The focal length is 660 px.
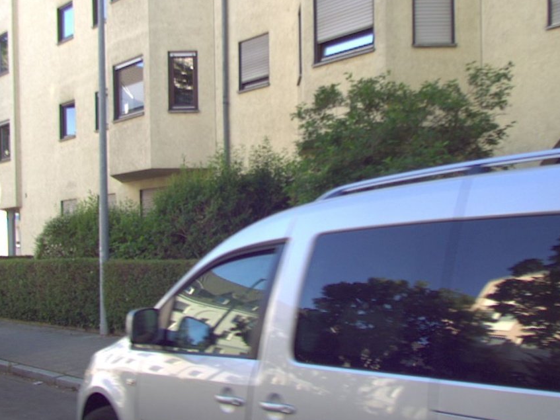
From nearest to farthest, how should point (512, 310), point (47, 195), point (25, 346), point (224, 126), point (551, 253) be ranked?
point (551, 253), point (512, 310), point (25, 346), point (224, 126), point (47, 195)

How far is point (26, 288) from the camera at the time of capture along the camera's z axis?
13.4 metres

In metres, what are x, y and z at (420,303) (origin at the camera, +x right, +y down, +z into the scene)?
(0.56, 0.37, 2.67)

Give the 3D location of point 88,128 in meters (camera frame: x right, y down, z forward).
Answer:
(-5.23, -2.15, 17.91)

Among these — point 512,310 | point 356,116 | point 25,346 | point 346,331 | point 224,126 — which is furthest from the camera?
point 224,126

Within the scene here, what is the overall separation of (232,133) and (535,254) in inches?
480

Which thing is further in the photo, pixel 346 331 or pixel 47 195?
pixel 47 195

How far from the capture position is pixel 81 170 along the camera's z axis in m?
18.0

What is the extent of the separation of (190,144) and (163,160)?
26.6 inches

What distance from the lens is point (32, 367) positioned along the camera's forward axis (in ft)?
29.6

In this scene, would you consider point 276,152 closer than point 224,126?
Yes

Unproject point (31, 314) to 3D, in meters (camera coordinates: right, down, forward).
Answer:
(-5.23, 2.12, 13.47)

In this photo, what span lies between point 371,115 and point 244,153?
5.10 m

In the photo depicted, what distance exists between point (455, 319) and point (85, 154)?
16816 mm

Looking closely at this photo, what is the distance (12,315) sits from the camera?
553 inches

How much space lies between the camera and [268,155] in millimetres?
11473

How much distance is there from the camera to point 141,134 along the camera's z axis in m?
14.5

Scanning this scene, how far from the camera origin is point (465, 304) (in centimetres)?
252

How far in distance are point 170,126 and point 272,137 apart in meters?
2.50

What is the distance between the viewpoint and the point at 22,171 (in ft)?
66.9

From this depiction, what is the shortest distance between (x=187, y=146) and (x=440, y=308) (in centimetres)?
1219

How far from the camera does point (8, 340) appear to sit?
38.3 feet

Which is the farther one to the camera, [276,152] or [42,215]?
[42,215]
